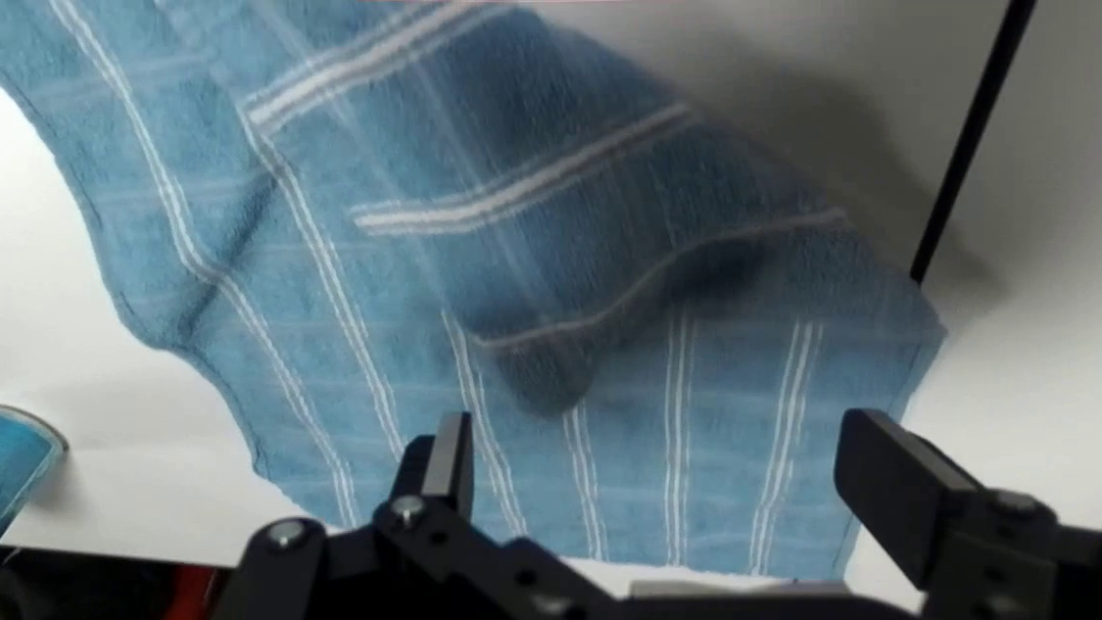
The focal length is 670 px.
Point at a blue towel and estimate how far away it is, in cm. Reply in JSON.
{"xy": [426, 221], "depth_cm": 25.7}
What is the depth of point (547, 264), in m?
0.25
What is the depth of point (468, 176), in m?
0.23
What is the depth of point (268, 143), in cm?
27.7
